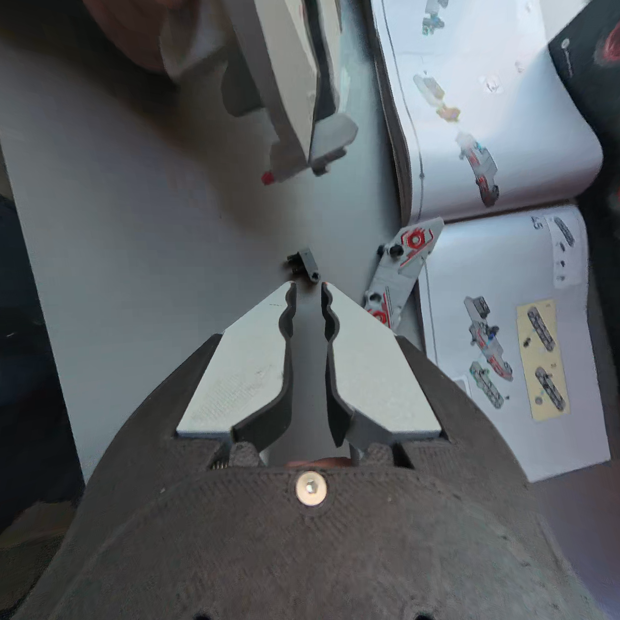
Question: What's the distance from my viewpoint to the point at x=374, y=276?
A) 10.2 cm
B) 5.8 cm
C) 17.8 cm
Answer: C)

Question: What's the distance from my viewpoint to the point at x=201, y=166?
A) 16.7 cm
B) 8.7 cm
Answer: A)

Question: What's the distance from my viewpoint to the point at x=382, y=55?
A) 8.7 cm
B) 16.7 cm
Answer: B)

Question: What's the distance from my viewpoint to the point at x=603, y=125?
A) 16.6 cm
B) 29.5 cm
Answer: A)

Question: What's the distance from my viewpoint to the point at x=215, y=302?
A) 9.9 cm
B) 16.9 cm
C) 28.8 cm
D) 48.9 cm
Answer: B)

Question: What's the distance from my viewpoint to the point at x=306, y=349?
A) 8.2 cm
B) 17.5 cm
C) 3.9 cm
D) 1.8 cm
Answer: B)

